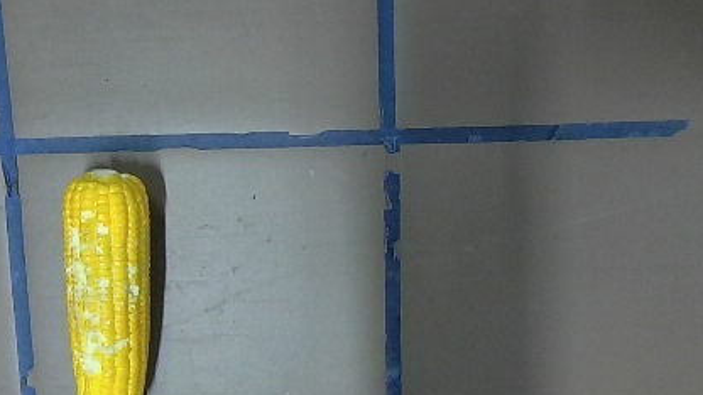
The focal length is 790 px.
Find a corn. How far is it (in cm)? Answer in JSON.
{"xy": [107, 221], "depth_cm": 40.9}
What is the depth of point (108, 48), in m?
0.438
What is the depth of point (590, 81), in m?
0.440
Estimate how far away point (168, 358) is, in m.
0.466
